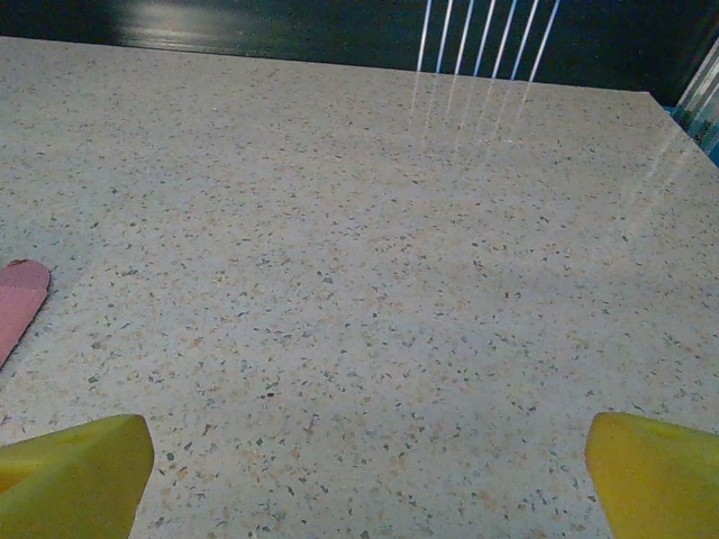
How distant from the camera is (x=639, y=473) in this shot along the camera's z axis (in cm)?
7.7

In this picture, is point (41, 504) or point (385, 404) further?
point (385, 404)

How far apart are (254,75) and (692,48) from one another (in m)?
0.402

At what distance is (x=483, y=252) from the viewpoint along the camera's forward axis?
25.4 cm

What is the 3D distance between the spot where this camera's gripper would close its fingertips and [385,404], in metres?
0.095

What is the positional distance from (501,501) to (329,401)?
7.6 cm

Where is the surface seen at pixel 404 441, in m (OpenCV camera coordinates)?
(0.017, 0.067, 0.175)

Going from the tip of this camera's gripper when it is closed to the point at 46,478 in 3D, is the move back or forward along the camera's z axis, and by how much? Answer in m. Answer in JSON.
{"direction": "back", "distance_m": 0.028}

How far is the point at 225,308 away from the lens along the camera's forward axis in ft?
0.700

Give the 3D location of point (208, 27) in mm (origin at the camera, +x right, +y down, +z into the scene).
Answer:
(-142, -229, 405)

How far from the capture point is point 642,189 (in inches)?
12.29

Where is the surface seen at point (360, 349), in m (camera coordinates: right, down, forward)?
(-0.001, 0.035, 0.203)

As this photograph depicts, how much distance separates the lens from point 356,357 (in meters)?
0.200

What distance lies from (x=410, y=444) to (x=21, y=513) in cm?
13.7

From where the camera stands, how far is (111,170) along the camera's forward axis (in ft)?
0.924

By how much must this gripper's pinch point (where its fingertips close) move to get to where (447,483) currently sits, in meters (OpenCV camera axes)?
(0.031, 0.045, 0.073)

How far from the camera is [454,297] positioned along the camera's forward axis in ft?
0.753

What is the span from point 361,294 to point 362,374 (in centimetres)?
4.6

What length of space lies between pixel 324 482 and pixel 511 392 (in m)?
0.090

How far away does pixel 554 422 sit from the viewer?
0.185m

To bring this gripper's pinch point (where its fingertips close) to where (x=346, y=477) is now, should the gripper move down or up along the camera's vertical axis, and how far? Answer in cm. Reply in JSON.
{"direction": "down", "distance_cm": 4.2}

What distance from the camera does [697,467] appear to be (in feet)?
0.216

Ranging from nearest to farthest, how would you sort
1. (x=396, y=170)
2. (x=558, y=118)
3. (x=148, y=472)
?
(x=148, y=472)
(x=396, y=170)
(x=558, y=118)

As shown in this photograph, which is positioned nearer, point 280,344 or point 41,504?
point 41,504

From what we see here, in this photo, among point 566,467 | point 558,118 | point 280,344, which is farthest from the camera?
point 558,118

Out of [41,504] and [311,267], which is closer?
[41,504]

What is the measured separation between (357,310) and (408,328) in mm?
26
